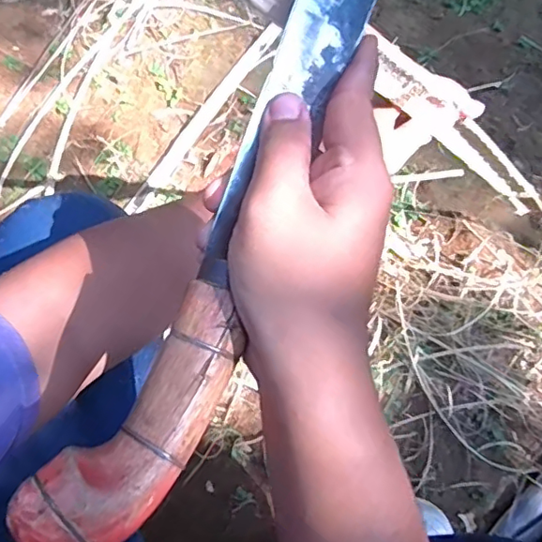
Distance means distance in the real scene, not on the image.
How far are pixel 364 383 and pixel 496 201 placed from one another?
841 mm

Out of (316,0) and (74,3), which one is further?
(74,3)

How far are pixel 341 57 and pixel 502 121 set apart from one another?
890 mm

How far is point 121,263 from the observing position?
0.34 meters

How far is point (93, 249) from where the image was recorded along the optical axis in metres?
0.34

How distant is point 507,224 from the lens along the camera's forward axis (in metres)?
0.97

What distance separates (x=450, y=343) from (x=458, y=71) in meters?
0.54

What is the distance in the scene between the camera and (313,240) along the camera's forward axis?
0.714 ft

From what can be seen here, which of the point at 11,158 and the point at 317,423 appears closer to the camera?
the point at 317,423

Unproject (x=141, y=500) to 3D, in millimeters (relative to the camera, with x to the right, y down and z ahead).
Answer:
(-52, 91, 221)

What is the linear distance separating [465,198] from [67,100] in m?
0.70

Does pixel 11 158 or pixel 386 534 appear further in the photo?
pixel 11 158

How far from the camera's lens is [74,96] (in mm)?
947

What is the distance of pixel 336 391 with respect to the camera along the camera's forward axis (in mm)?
219

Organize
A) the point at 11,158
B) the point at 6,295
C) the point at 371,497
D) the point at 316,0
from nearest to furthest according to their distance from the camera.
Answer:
the point at 371,497 → the point at 316,0 → the point at 6,295 → the point at 11,158

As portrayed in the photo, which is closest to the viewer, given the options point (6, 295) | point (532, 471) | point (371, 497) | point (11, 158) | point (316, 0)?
point (371, 497)

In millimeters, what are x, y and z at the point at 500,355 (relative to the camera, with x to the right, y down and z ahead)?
(328, 121, 865)

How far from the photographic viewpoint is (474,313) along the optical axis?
848 millimetres

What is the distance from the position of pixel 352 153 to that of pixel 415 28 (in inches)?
39.07

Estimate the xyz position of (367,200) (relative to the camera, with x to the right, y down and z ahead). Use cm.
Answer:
(3.8, -2.9, 23.2)

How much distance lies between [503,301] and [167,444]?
2.488 feet

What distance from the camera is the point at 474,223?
3.047ft

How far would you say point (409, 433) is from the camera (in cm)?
82.6
